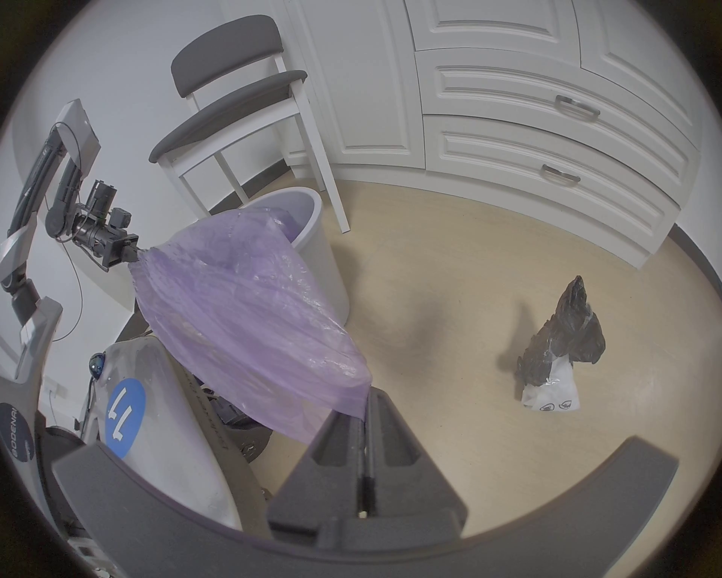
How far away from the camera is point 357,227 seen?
0.588 m

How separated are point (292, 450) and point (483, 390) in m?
0.341

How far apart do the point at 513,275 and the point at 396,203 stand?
0.426m

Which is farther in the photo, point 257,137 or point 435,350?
point 257,137

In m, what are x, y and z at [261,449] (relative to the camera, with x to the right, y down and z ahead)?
(-0.179, 0.289, 0.266)

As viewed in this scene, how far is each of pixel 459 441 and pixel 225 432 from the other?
0.323m

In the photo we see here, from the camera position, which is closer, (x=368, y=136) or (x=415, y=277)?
(x=415, y=277)

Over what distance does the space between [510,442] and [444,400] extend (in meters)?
0.133

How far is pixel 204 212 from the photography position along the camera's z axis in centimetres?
38.9

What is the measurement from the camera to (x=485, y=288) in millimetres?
374

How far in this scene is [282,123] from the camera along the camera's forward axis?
0.710 meters

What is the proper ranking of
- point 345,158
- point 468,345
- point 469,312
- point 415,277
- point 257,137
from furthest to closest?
1. point 257,137
2. point 345,158
3. point 415,277
4. point 469,312
5. point 468,345

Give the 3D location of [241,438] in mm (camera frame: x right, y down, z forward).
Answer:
(-172, 214, 209)

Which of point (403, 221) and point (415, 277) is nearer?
point (415, 277)

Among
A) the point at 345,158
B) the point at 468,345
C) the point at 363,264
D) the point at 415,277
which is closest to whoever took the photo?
the point at 468,345

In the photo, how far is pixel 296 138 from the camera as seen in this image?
75.0 centimetres

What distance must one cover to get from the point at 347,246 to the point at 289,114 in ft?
1.176

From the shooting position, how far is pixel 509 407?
23.9 cm

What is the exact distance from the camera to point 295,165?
0.914 metres

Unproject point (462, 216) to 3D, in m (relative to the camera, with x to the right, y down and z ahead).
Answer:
(0.304, -0.219, 0.522)

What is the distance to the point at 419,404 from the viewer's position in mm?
283

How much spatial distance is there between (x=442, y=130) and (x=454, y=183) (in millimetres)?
174

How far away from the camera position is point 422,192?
2.098 feet
